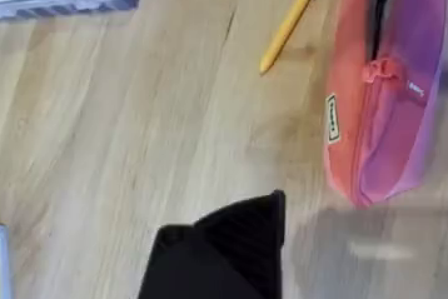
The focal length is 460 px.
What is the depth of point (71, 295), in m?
0.438
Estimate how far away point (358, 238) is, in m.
0.379
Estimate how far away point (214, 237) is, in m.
0.144
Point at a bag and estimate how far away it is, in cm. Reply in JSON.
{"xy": [384, 75], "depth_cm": 29.7}
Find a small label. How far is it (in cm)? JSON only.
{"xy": [332, 119], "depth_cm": 35.4}
